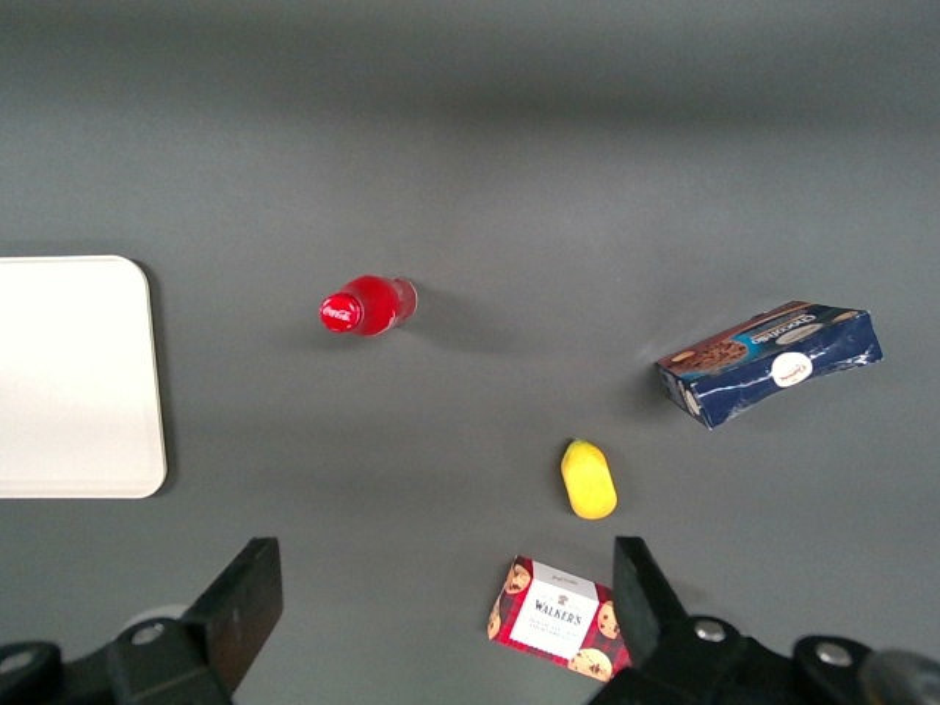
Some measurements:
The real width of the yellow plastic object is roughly 4.5 centimeters.
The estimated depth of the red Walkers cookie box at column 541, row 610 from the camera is 59.0 centimeters.
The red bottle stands 18.2 centimeters high.
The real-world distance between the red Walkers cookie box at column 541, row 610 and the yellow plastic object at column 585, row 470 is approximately 15.9 centimeters.
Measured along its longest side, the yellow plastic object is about 8.3 centimeters.
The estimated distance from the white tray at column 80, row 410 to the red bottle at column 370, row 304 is 40.9 centimeters.
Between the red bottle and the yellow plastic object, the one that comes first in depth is the red bottle.
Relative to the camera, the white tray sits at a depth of 62.3 centimeters.
